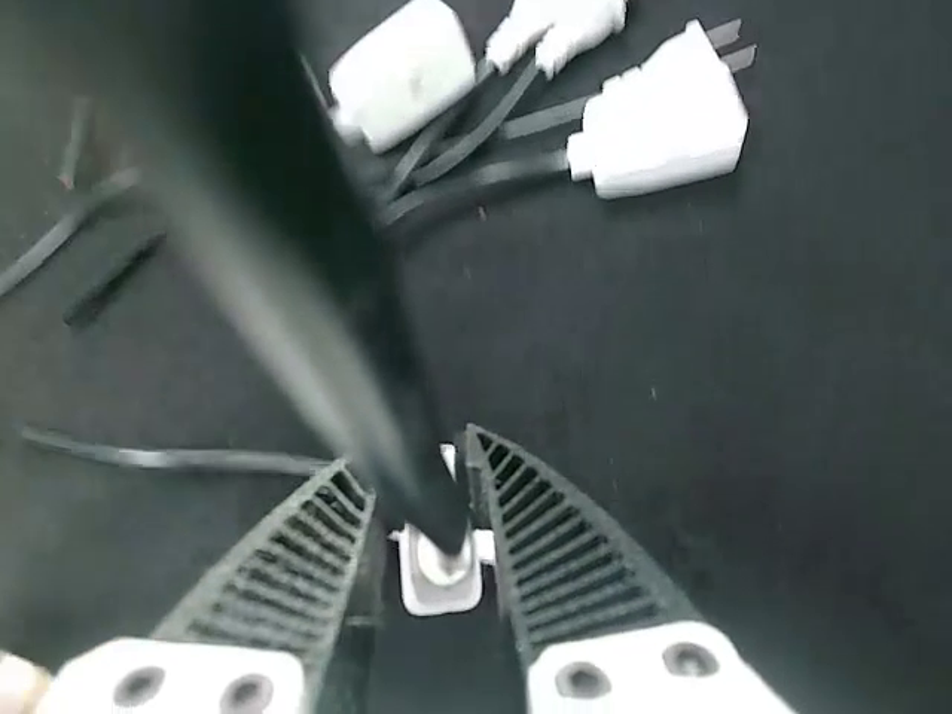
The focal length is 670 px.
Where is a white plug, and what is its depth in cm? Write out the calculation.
Position in the image: (665, 122)
Opposite edges: (618, 76), (692, 181)
Size in the image = sqrt((692 - 618)**2 + (181 - 76)**2) = 128 px
True size ~ 4.3 cm
Depth = focal length * true size / size in the image = 670 * 4.3 / 128 = 22.5 cm
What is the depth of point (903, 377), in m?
0.20
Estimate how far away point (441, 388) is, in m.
0.22
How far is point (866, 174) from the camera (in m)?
0.22
